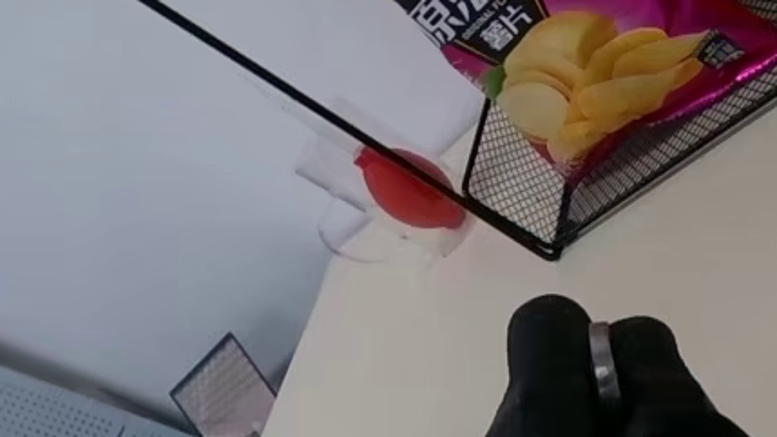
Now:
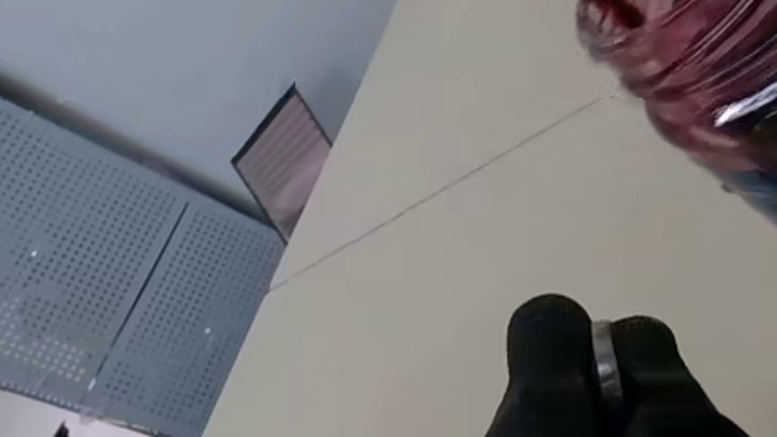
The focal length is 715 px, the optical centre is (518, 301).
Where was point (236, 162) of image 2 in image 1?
[174, 394]
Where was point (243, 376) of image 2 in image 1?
out of view
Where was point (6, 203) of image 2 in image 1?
out of view
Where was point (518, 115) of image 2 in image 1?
out of view
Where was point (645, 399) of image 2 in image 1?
on the gripper
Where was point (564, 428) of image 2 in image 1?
on the gripper
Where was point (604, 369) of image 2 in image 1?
on the gripper
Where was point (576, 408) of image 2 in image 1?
on the gripper
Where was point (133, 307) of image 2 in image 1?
out of view
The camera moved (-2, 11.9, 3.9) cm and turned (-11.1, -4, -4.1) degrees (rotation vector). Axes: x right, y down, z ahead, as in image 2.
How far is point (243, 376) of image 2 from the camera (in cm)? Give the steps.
Match in image 1: out of view, so can't triangulate
Estimated depth ~ 60.9 cm
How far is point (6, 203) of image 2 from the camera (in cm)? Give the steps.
Match in image 1: out of view, so can't triangulate
Estimated depth ~ 128.6 cm
